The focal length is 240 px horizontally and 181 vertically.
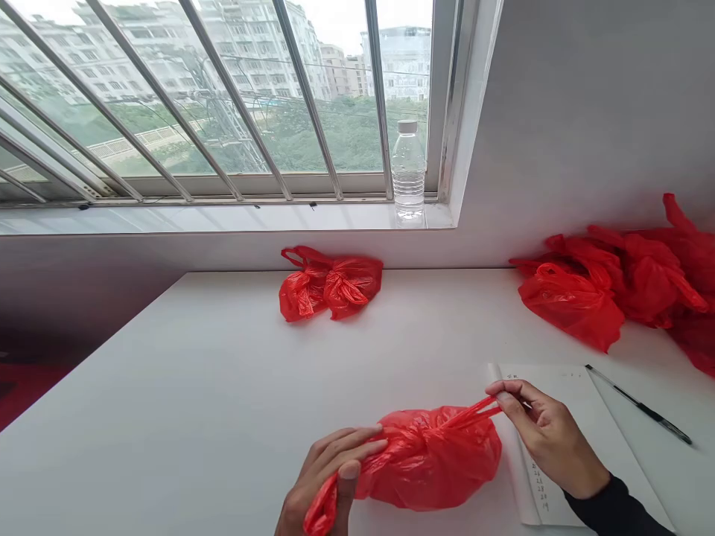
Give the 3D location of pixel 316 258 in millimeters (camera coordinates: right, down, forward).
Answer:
(-92, -31, 586)

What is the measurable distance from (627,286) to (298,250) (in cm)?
70.1

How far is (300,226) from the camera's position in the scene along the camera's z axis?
0.716 m

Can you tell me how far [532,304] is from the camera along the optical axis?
0.435 metres

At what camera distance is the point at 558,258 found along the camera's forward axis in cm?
44.1

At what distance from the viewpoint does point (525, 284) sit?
459mm

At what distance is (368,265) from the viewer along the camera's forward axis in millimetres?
544

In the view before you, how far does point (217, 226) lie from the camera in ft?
2.601

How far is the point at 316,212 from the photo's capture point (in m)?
0.678

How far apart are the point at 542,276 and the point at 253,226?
76.1 centimetres

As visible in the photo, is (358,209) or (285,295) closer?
(285,295)

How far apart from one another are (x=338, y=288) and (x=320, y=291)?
1.94 inches

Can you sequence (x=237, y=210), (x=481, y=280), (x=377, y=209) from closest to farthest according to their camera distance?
(x=481, y=280)
(x=377, y=209)
(x=237, y=210)

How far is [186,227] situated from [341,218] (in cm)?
47.7

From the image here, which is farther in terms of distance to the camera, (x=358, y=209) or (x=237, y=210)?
(x=237, y=210)

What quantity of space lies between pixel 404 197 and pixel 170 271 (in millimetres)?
711

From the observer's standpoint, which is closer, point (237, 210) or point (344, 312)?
point (344, 312)

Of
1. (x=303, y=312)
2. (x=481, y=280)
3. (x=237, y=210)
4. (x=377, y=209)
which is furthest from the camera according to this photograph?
(x=237, y=210)

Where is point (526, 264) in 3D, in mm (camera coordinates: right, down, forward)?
(410, -11, 503)

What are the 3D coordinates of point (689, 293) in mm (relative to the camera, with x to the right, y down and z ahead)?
(531, 55, 273)

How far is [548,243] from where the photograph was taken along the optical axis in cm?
46.6

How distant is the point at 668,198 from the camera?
29.9cm

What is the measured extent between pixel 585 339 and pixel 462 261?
1.082 feet
